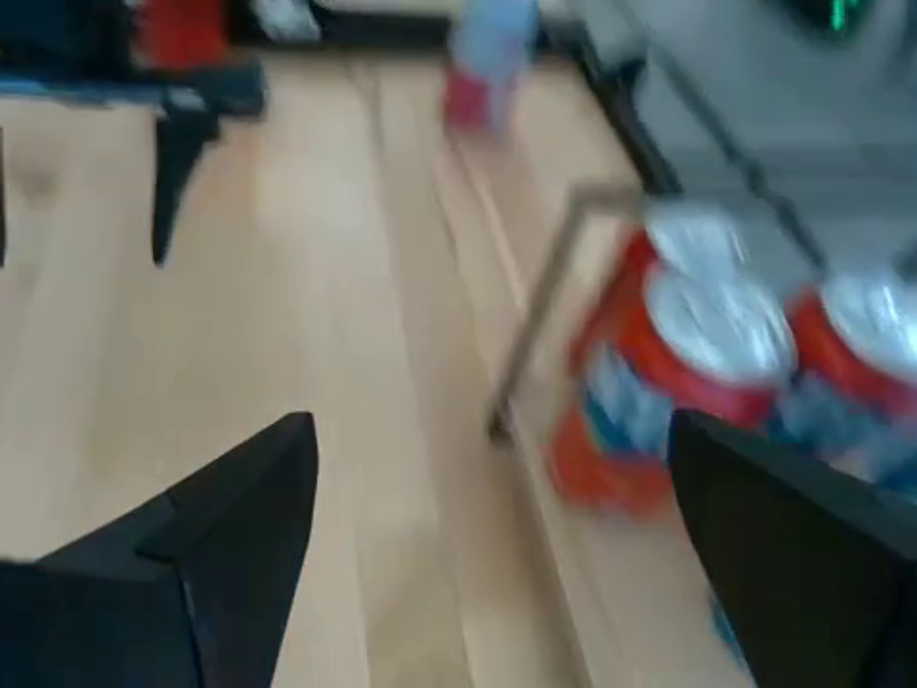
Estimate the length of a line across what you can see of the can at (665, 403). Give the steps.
Physical size ≈ 12.3 cm
Edges: (592, 505), (755, 281)
Apparent size = √((755 - 592)² + (505 - 281)²) = 277 px
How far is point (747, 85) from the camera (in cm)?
240.9
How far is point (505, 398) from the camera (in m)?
0.342
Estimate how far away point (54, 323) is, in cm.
37.0
